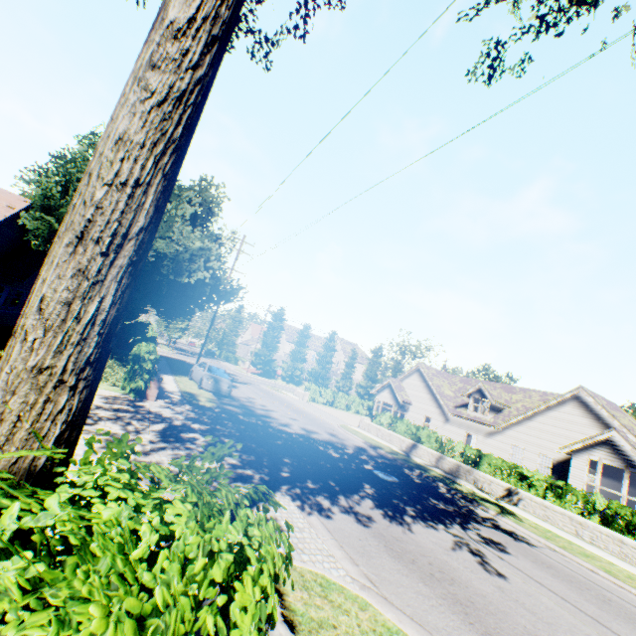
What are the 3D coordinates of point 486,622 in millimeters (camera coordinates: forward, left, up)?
(5289, -2802, -5066)

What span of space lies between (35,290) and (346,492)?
31.4ft

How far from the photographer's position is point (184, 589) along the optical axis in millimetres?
1295

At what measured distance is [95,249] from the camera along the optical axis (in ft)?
6.69

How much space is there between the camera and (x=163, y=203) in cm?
236

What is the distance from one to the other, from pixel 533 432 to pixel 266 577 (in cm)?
2901

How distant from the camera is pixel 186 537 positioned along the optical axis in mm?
1549

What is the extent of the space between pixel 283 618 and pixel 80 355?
4080 millimetres

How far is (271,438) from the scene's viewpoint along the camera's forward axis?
13125mm

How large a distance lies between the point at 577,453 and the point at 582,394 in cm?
410

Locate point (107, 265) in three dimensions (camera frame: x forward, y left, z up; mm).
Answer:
(2098, 1386, 344)

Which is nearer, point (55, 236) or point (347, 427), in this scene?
point (55, 236)

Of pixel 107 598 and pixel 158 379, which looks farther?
pixel 158 379

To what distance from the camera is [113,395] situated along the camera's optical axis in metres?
12.3

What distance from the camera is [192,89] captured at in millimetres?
2303

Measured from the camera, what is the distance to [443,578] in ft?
20.5

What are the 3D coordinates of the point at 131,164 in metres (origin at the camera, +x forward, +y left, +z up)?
(2.11, 1.23, 1.02)

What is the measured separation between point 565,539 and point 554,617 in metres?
7.56

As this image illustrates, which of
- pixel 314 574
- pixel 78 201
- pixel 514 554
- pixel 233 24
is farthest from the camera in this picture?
pixel 514 554

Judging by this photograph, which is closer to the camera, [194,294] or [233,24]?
[233,24]

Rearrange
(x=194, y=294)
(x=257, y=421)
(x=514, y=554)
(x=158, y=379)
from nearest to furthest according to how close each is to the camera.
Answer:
(x=514, y=554) < (x=158, y=379) < (x=257, y=421) < (x=194, y=294)

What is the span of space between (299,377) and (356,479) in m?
44.4

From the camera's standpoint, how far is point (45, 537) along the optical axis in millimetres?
1387
